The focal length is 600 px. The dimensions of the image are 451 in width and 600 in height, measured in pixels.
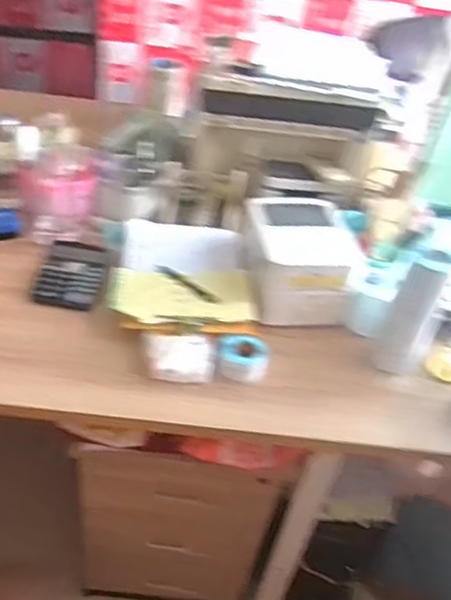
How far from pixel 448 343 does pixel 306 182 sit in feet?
1.478

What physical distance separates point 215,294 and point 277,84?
1.480 ft

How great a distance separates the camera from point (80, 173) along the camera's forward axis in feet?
3.864

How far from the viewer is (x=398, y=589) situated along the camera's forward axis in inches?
46.40

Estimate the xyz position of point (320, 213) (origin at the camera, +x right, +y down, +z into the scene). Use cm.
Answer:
(15.7, -13.5, 110.9)

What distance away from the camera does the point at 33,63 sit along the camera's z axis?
2566 millimetres

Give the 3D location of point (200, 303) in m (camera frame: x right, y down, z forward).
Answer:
(-0.045, 0.013, 1.020)

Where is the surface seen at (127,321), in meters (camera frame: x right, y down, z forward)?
(-0.158, 0.040, 0.954)

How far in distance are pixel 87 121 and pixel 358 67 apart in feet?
1.965

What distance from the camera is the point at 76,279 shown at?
1050 millimetres

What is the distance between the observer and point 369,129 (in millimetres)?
1300

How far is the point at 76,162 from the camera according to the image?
1168 mm

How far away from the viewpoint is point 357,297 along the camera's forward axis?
3.508ft

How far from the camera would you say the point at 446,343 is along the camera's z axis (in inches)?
43.15

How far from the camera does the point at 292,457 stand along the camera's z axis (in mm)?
986

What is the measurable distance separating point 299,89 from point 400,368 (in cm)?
56.8

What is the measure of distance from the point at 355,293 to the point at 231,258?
0.724 ft
